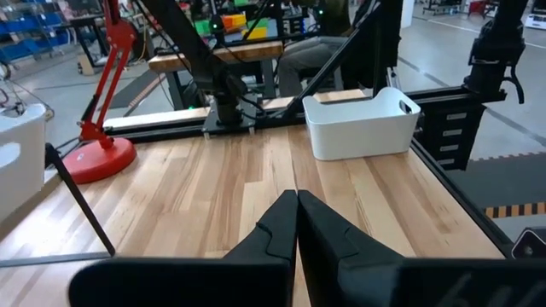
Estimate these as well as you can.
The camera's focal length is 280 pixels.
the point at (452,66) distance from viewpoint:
3283 millimetres.
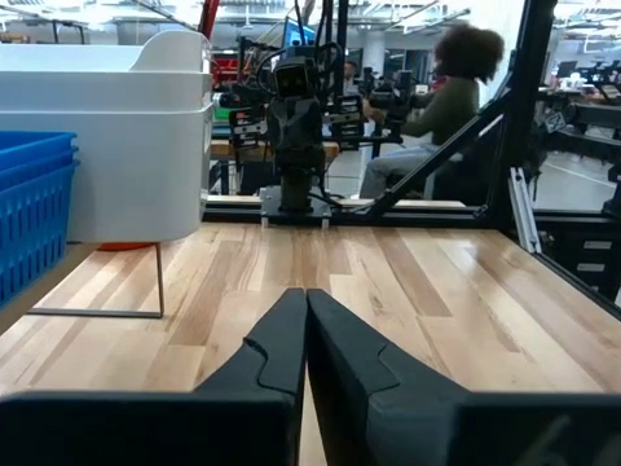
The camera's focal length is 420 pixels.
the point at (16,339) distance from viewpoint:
393 millimetres.
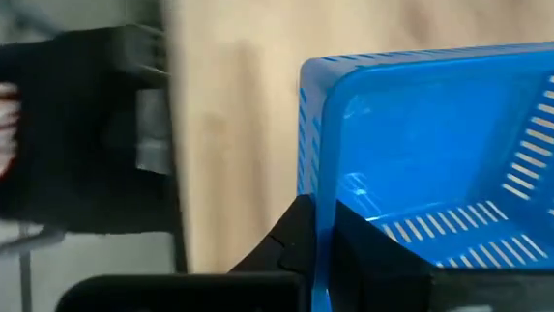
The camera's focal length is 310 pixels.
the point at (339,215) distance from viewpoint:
85 millimetres.
